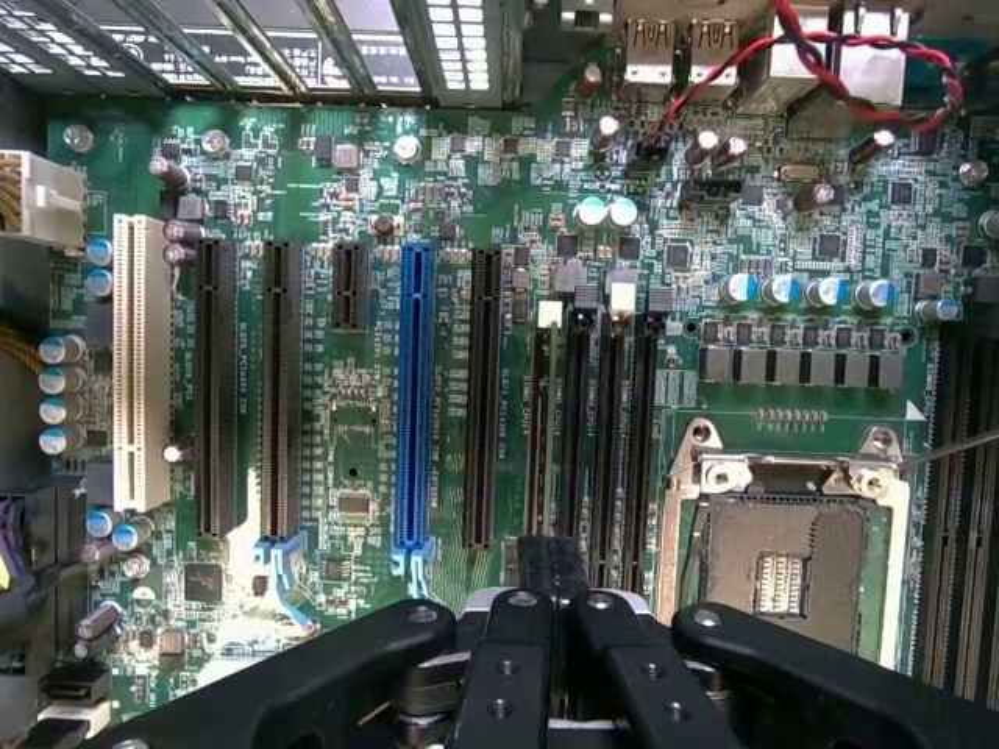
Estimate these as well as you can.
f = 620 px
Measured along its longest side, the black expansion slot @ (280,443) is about 8.7 cm.
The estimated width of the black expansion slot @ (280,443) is 1.1 cm.
